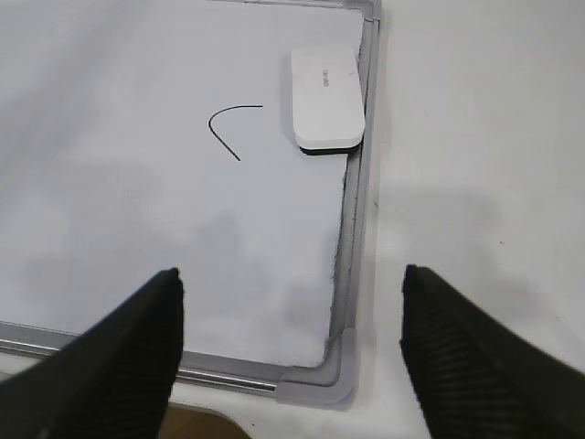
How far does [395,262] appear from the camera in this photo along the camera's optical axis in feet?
1.114

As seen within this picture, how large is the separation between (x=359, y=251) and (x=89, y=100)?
12.12 inches

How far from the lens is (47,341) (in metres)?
0.301

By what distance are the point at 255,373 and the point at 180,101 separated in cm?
27.5

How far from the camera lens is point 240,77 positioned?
0.461m

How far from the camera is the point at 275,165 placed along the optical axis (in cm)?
39.0

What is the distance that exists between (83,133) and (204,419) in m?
0.281

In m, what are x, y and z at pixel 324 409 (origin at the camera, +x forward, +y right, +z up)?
(0.281, 0.018, -0.128)

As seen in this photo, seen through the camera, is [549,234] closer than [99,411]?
No

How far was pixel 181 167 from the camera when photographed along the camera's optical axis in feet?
1.284

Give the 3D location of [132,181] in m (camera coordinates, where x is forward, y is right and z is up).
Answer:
(0.384, -0.139, 0.018)

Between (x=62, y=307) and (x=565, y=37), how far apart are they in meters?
0.553

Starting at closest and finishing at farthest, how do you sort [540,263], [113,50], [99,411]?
[99,411]
[540,263]
[113,50]

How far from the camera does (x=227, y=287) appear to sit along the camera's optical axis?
0.322 m

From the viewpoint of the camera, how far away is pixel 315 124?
1.247ft

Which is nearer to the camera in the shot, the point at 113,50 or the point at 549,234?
the point at 549,234

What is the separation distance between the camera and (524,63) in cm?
47.0

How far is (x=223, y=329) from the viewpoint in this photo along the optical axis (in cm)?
30.4

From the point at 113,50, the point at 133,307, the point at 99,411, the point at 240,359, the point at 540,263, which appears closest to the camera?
the point at 99,411

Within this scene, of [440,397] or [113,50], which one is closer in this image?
[440,397]

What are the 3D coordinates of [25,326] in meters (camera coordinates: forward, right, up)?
(0.308, -0.184, -0.084)

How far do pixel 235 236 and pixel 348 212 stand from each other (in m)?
0.092

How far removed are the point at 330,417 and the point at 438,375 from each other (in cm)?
20.8
